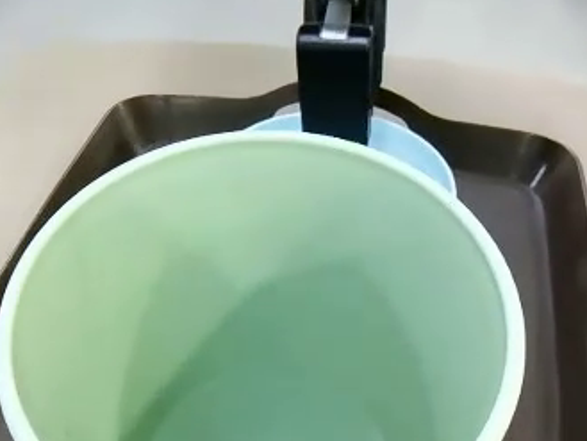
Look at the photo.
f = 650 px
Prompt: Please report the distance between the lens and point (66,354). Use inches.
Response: 4.3 in, roughly.

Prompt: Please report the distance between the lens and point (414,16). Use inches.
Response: 95.6 in, roughly.

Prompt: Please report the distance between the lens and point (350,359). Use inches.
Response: 5.9 in, roughly.

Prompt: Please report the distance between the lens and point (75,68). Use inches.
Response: 19.4 in, roughly.

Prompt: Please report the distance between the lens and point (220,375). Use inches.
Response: 6.2 in, roughly.

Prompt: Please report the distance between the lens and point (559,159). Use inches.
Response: 14.3 in, roughly.

